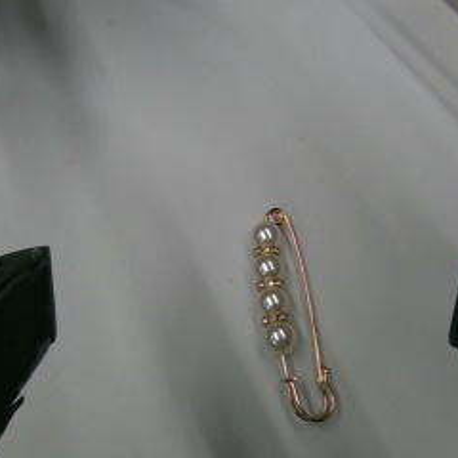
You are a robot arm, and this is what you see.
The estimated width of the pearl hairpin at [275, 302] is 1.9 centimetres.
